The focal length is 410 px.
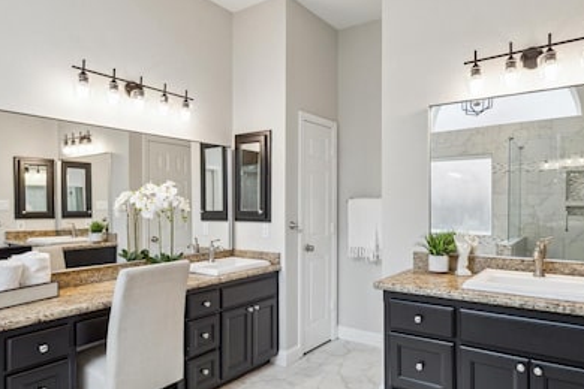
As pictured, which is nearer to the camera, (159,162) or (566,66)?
(566,66)

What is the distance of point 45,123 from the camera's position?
8.53 feet

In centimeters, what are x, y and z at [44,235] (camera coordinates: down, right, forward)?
(25, -148, 258)

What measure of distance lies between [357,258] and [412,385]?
1924 mm

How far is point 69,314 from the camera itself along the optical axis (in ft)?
6.98

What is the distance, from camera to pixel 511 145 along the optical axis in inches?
90.7

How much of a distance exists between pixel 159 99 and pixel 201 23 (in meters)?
0.82

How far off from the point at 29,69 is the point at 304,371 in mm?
2850

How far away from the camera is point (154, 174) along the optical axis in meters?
3.20

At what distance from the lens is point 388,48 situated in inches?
109

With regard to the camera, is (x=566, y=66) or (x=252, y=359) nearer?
(x=566, y=66)

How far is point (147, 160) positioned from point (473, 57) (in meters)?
2.37

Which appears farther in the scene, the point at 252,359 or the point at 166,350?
the point at 252,359

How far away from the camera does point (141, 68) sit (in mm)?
3133

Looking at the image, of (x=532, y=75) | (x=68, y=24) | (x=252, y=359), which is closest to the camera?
(x=532, y=75)

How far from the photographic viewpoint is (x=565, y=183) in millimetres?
2128

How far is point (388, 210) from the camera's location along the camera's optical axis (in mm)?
2753

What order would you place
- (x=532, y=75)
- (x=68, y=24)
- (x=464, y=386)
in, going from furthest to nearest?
(x=68, y=24) > (x=532, y=75) > (x=464, y=386)

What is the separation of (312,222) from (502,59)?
2088mm

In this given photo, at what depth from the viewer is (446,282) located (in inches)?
84.9

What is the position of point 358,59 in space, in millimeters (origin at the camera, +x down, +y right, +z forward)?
(-1348, 679, 4039)

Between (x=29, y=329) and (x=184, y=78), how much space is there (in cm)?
215

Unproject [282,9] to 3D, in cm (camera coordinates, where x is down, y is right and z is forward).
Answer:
(-157, -7, 350)
